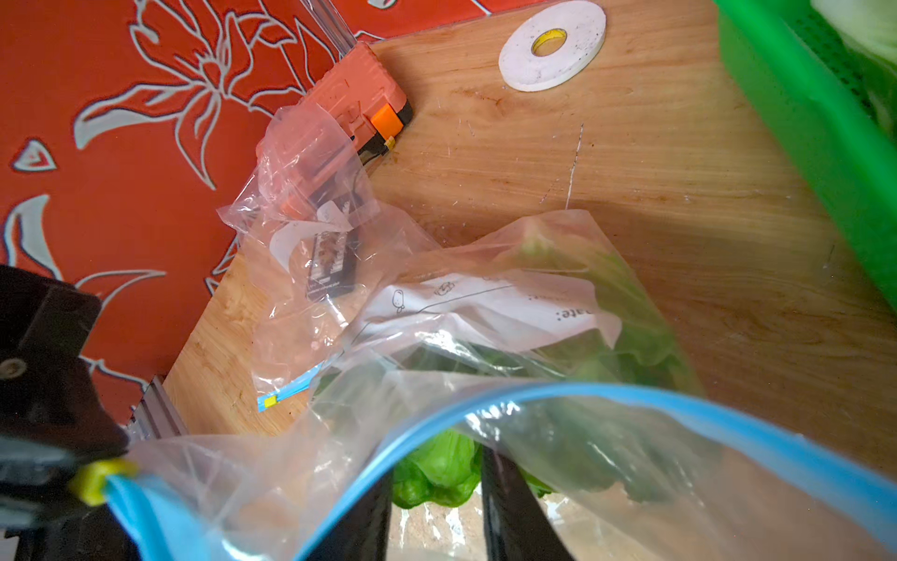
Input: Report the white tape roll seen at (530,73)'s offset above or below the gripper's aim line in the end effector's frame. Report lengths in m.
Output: 0.120 meters up
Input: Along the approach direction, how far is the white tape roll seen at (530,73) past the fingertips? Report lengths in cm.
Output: 37.8 centimeters
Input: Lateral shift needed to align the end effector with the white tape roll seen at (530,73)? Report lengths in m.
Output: 0.107 meters right
